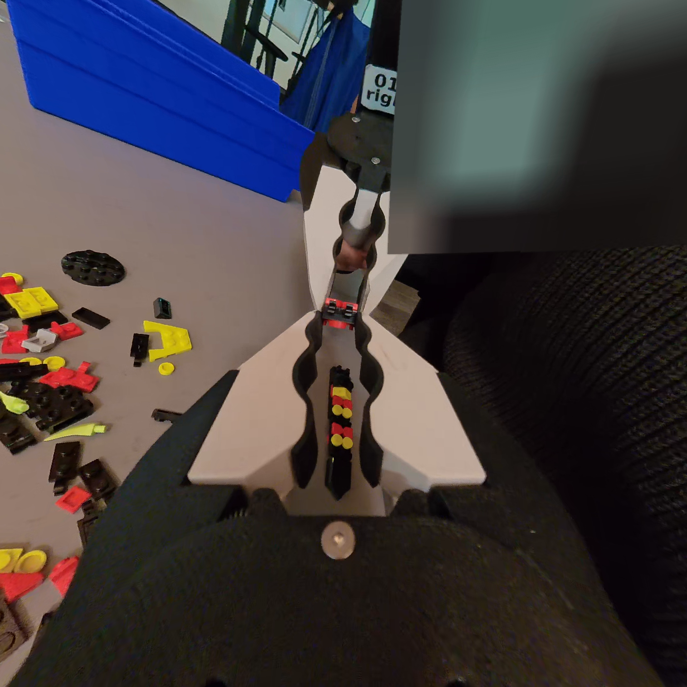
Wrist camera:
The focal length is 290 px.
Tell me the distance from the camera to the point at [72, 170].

9.7 inches

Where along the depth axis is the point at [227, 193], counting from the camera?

14.3 inches

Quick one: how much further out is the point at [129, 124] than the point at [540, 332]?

5.0 inches

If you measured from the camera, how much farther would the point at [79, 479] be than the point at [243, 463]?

2.3 inches

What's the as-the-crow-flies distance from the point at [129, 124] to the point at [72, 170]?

4.0 inches

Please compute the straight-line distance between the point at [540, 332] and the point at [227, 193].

14.7 inches

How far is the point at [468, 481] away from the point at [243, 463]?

2.0 inches

